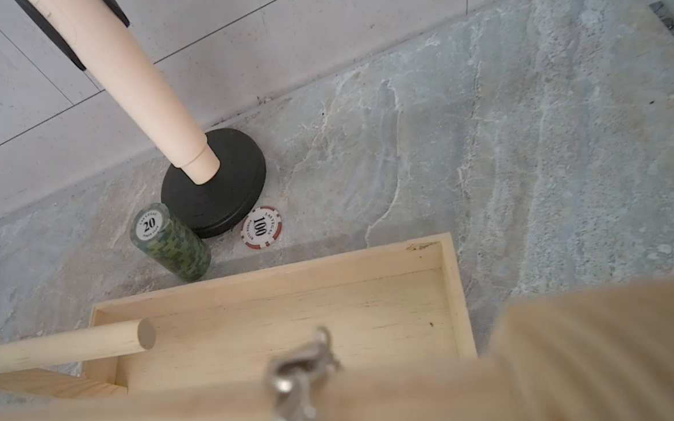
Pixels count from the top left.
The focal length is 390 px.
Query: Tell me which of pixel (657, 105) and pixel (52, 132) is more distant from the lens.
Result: Pixel (52, 132)
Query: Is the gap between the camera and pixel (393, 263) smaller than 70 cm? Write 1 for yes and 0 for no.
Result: 1
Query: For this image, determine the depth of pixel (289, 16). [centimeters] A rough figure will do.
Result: About 39 cm
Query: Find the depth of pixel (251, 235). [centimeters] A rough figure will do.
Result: About 35 cm
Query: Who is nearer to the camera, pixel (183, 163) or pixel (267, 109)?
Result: Pixel (183, 163)
